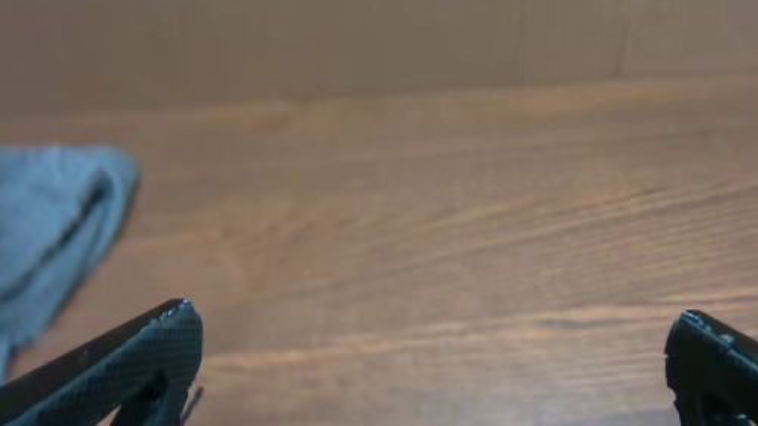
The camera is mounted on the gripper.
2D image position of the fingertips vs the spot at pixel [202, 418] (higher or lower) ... Higher.
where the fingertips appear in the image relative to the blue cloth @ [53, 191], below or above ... Below.
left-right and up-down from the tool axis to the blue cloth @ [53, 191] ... 0.27 meters to the left; 0.10 meters down.
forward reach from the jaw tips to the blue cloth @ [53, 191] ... 0.22 meters.
